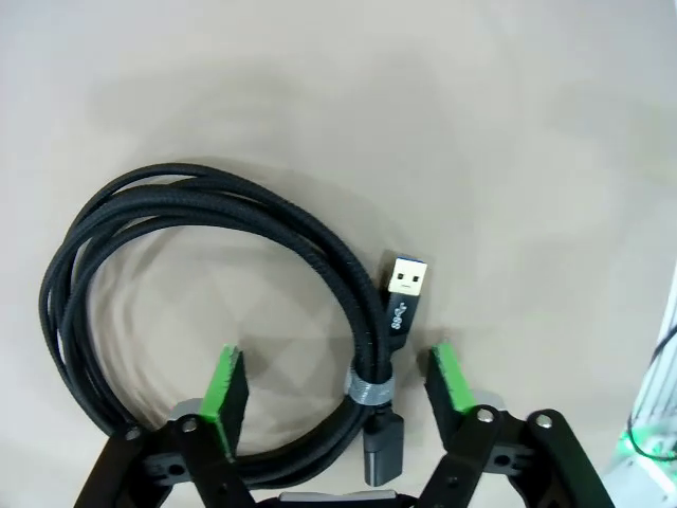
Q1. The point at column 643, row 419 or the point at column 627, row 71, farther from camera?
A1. the point at column 643, row 419

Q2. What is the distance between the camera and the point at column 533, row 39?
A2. 11.6 centimetres

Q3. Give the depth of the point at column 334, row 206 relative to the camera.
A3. 13.6 centimetres

